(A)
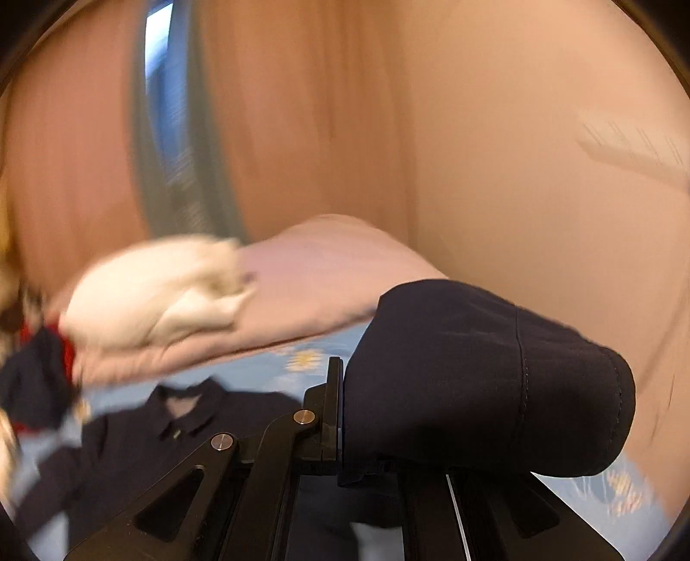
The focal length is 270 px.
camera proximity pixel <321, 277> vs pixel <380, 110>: Pixel <321, 277>.
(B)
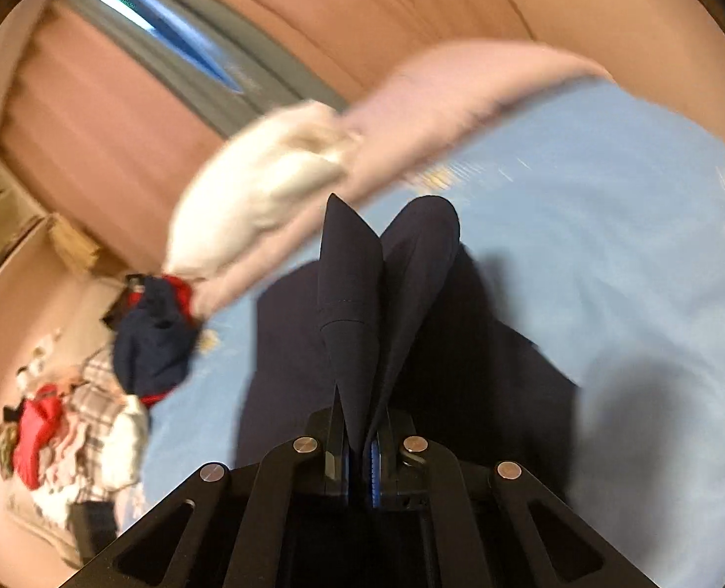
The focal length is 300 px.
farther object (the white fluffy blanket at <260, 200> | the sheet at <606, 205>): The white fluffy blanket.
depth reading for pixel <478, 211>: 30.1cm.
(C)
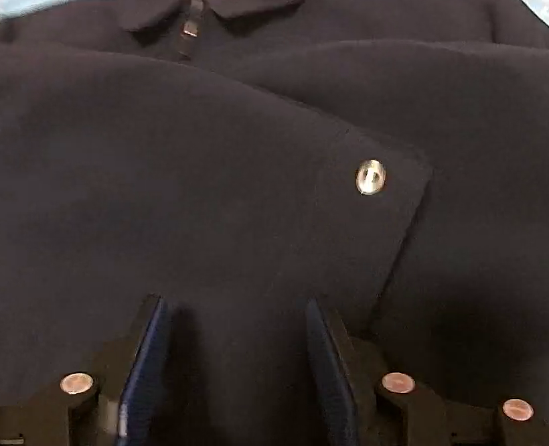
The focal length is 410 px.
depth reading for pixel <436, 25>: 20.6cm.
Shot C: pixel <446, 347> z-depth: 11.1cm.
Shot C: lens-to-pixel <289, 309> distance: 12.1cm.
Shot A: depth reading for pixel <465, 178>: 89.2cm.
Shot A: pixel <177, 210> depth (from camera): 89.7cm.
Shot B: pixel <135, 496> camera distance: 47.8cm.
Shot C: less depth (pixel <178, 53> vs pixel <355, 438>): Pixel <355, 438>.
